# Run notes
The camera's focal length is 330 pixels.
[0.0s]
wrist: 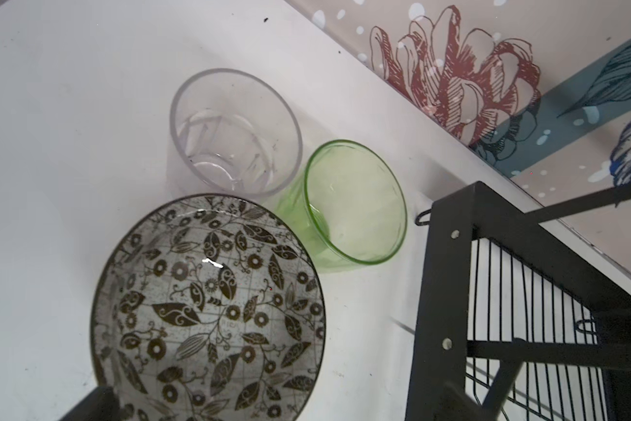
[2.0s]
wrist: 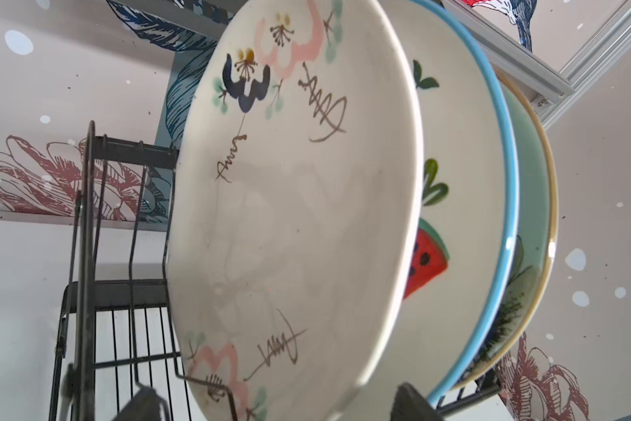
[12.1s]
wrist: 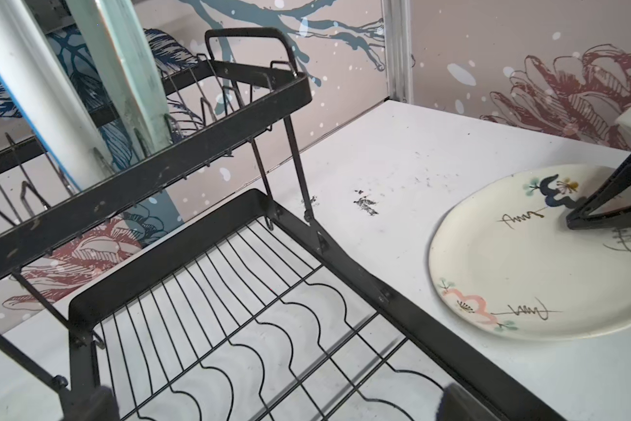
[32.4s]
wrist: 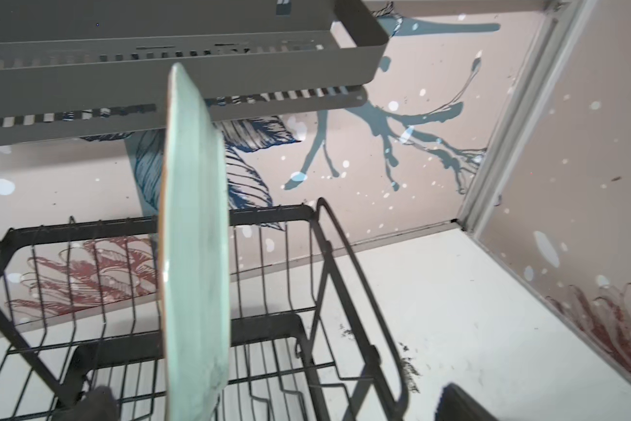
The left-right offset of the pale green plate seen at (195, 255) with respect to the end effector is 3 cm left.
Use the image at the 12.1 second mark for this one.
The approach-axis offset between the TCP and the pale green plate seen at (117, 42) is 12 cm.
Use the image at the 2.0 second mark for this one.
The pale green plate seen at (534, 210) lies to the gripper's right.
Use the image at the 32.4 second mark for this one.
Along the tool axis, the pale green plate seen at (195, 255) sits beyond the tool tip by 3 cm.
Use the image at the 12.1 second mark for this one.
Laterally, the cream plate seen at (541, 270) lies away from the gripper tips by 27 cm right.
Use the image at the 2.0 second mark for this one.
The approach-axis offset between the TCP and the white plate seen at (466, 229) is 4 cm.
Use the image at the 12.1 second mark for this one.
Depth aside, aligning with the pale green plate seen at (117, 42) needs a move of 8 cm left and 8 cm up.
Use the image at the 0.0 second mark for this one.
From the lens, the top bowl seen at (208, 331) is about 20 cm away.
